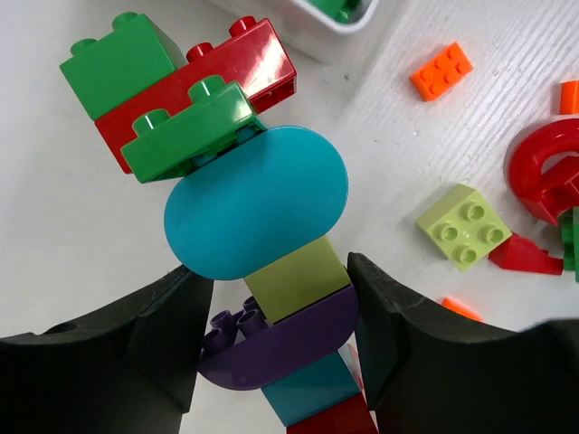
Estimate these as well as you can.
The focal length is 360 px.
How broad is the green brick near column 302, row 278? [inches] 0.7 inches
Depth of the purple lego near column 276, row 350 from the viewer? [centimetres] 12.1 centimetres
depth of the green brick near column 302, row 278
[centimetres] 11.8 centimetres
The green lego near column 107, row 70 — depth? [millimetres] 106 millimetres
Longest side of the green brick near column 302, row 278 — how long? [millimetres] 31 millimetres
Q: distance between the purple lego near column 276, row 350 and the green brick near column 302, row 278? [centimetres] 2.7 centimetres
